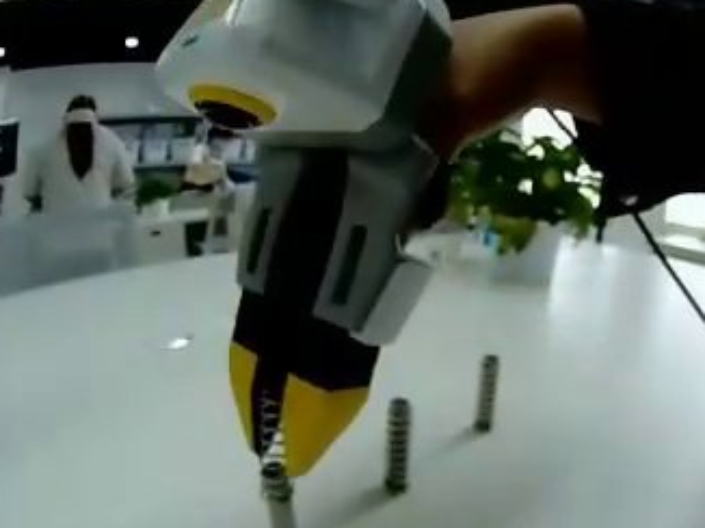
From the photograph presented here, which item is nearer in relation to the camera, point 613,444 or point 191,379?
point 613,444

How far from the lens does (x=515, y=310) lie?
0.66 m

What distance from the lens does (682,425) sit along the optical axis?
0.965 feet

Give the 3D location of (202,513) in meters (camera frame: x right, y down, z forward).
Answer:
(-0.094, 0.134, 0.225)

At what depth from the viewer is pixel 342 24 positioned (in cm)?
11.4

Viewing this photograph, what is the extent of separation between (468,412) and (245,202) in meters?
2.61

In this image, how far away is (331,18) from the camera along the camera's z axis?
0.11 meters

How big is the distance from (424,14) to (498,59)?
0.04 meters

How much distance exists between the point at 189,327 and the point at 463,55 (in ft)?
1.69

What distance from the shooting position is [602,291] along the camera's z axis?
0.83 m

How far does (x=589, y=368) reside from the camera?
42.4 centimetres

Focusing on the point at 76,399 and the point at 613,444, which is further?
the point at 76,399

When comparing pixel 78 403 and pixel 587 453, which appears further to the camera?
pixel 78 403

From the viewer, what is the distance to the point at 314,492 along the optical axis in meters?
0.25

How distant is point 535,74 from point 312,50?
0.10 meters

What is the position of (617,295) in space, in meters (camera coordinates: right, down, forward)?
(0.524, 0.048, 0.804)

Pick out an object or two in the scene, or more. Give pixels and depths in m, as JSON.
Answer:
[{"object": "pin", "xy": [282, 516], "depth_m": 0.181}]

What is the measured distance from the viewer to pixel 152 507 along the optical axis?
0.23 metres
